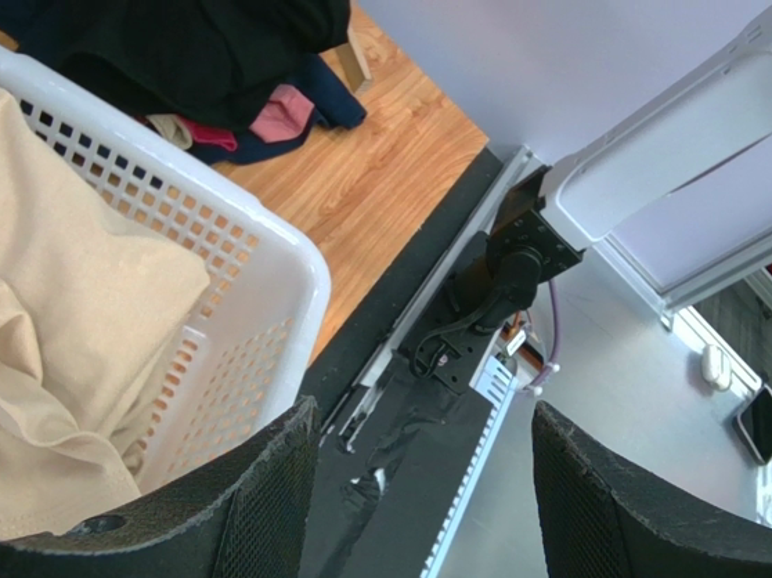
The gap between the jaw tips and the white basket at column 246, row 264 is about 261 millimetres.
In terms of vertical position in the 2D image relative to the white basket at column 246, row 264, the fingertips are further down.
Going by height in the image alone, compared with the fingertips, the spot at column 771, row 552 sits lower.
